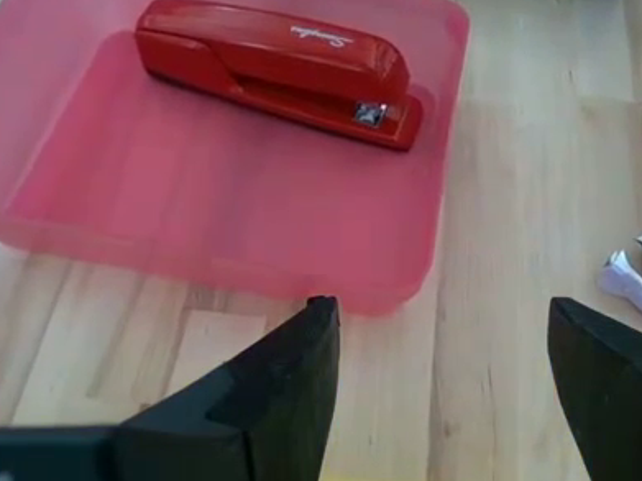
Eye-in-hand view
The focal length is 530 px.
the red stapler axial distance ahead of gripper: 0.222 m.
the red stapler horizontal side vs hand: Left.
